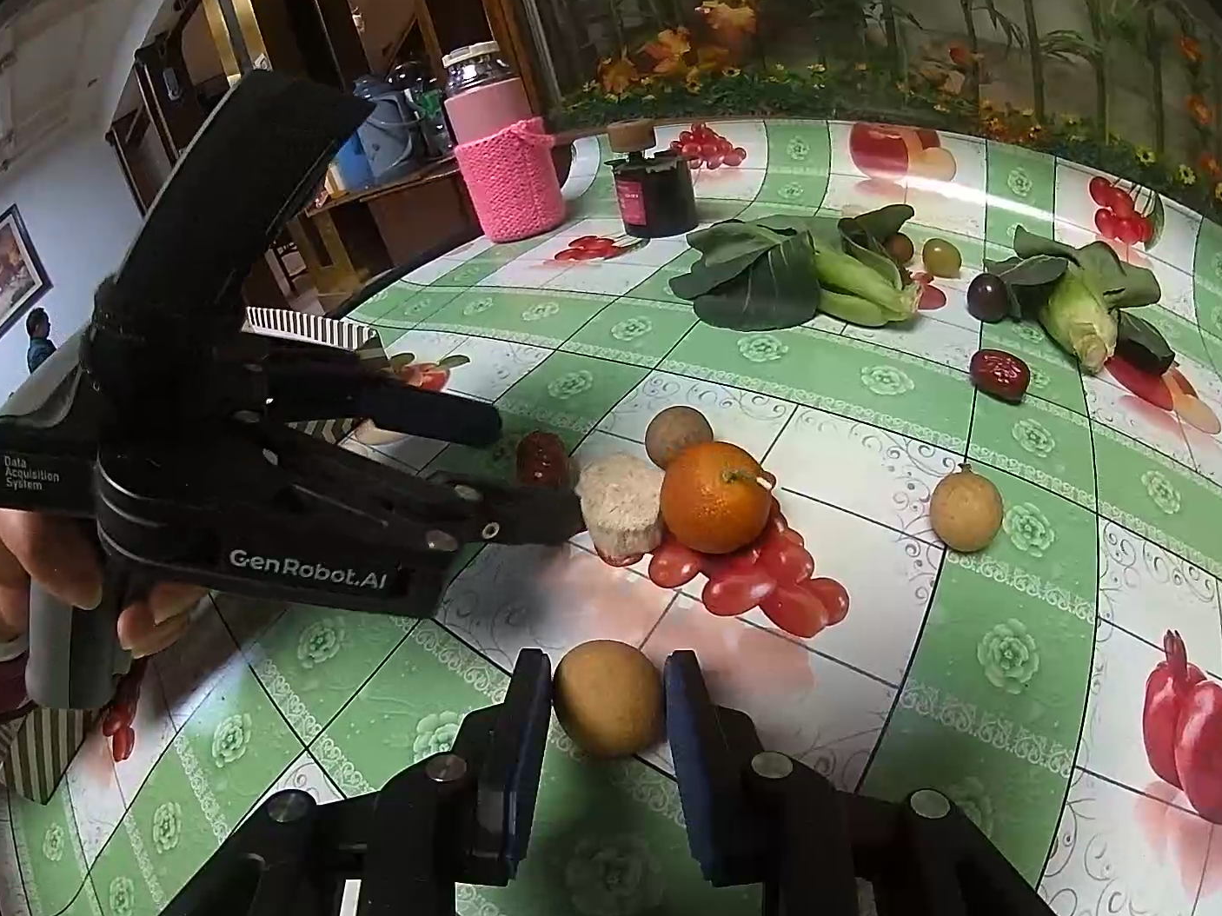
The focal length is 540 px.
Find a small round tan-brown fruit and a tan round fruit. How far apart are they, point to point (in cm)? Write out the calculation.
Small round tan-brown fruit: at (611, 712), depth ≈ 10.5 cm
Tan round fruit: at (674, 429), depth ≈ 16.8 cm
Gap in the image plane ≈ 7.2 cm
Depth gap = 16.8 − 10.5 = 6.3 cm
Distance = √(gap in the image plane² + depth gap²) = √(7.2² + 6.3²) = 9.6 cm
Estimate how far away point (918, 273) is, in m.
0.26
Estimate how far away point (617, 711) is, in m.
0.10
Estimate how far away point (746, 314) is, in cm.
23.9
